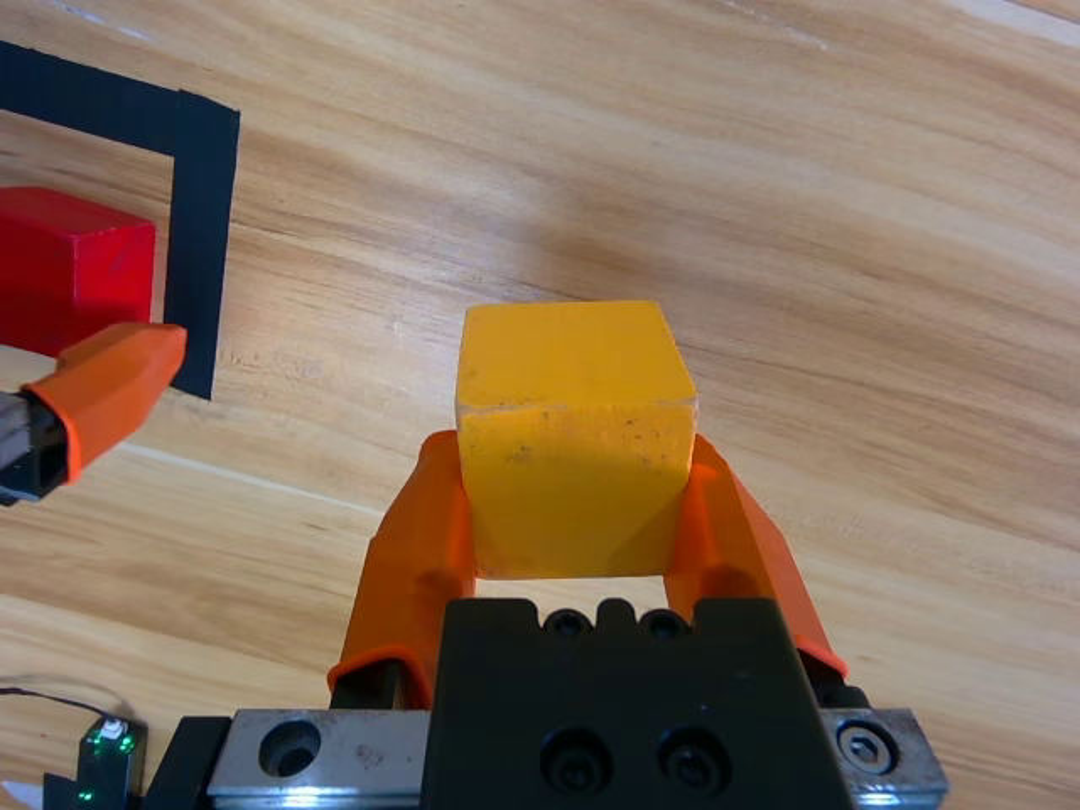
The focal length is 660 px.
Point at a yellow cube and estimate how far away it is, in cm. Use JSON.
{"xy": [576, 392], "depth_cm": 11.0}
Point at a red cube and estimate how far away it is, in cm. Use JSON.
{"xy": [76, 257], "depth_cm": 18.8}
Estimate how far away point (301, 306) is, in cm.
23.0
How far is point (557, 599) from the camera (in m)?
0.27
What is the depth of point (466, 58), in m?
0.20
